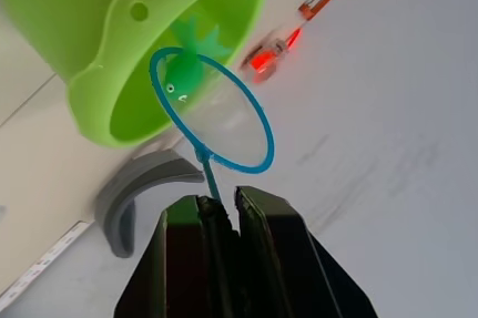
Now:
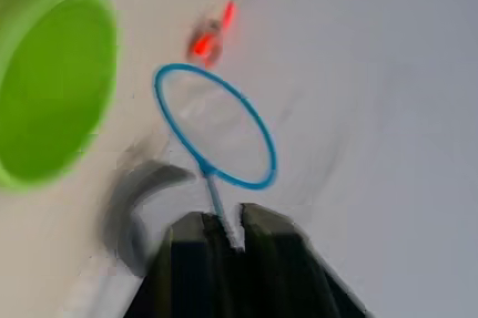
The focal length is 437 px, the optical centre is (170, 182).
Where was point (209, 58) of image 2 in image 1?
[261, 74]
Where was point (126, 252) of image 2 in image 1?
[111, 227]
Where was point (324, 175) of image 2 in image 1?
[321, 225]
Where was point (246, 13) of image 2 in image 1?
[309, 46]
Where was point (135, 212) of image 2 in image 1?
[133, 197]
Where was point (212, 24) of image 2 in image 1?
[277, 44]
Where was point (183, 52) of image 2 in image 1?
[241, 60]
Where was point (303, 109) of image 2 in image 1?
[326, 156]
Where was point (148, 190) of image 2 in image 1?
[157, 177]
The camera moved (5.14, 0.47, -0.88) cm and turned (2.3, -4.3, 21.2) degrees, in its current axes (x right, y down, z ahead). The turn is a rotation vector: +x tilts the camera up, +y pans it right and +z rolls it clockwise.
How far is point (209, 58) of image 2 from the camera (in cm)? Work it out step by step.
Match in image 1: (261, 74)
Lens distortion: small
Corrected for the turn = (261, 74) rotated by (-2.3, 4.3, -21.2) degrees = (251, 59)
Parallax in x = 251 - 209 = 42 px
Pixels from centre = 251 - 170 = 81 px
Depth = (focal length * move right - pixels from centre * move ahead) / parallax = (437 * 5.14 - 81 * (-0.88)) / 42 = (2246.18 - (-71.28)) / 42 = 2317.46 / 42 = 55.2 cm
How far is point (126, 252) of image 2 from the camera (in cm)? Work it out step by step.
Match in image 1: (111, 227)
Lens distortion: small
Corrected for the turn = (111, 227) rotated by (-2.3, 4.3, -21.2) degrees = (167, 256)
Parallax in x = 167 - 126 = 41 px
Pixels from centre = 167 - 170 = -3 px
Depth = (focal length * move right - pixels from centre * move ahead) / parallax = (437 * 5.14 - (-3) * (-0.88)) / 41 = (2246.18 - 2.64) / 41 = 2243.54 / 41 = 54.7 cm
